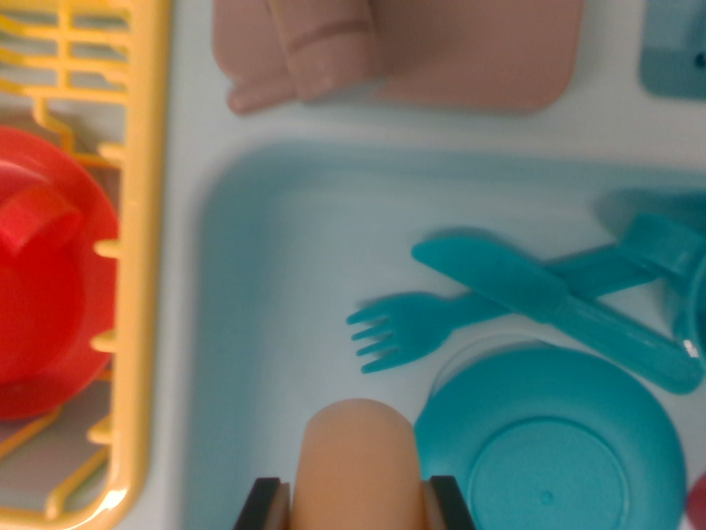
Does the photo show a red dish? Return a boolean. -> True
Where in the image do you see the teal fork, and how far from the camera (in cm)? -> 414,328, 23.7 cm
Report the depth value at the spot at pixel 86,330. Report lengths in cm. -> The distance between the lens and the spot at pixel 86,330 is 23.1 cm.
